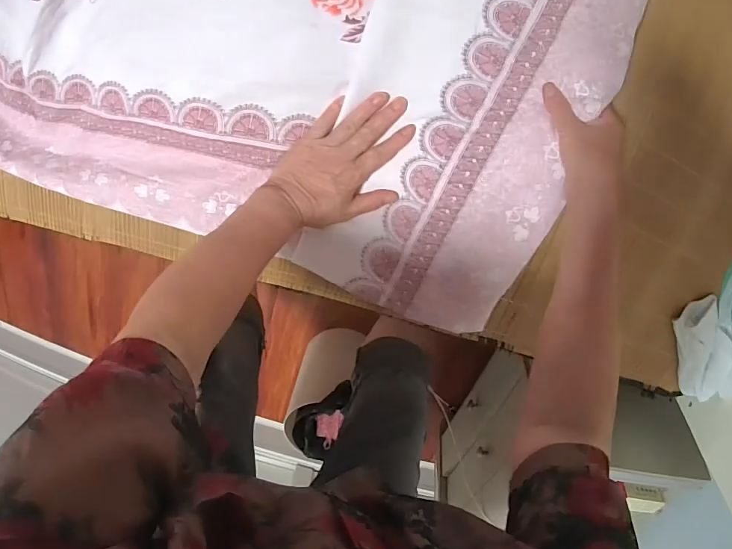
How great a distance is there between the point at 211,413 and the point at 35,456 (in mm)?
417

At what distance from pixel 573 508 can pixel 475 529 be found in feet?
0.23

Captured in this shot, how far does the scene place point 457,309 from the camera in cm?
50.3

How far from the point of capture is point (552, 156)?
406 millimetres

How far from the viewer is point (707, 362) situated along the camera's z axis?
57.5 centimetres

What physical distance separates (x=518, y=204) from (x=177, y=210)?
36.7cm

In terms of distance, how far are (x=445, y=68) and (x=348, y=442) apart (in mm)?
514

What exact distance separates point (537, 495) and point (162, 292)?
31.9 cm

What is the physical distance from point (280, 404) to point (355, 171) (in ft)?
3.06

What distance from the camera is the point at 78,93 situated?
1.394ft

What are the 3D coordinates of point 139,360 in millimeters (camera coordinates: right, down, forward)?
(-141, 52, 259)

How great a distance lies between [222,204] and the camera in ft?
1.61

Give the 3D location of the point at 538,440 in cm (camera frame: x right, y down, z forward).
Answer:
(14.4, 13.2, 34.1)

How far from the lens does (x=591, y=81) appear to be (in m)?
0.38

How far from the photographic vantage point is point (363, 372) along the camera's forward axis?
729 mm

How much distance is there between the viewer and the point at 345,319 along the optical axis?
106.5cm

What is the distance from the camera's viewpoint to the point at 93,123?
0.45 m

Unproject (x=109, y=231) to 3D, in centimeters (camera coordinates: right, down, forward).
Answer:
(-33.9, -6.2, 54.2)
